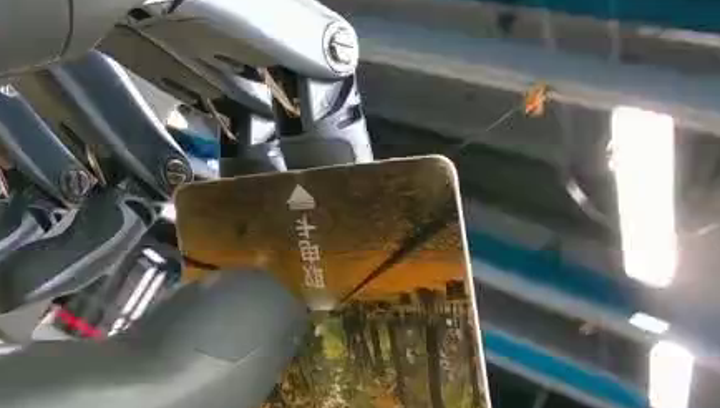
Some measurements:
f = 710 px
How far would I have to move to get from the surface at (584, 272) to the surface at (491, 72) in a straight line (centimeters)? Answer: 162.9 cm
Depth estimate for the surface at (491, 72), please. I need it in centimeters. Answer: 257.9 cm
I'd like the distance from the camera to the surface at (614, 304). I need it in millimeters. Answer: 3673 mm
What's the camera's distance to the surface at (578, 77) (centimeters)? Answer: 244.5 cm
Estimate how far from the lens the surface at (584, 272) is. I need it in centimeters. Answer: 380.0 cm
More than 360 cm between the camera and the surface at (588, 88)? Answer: no
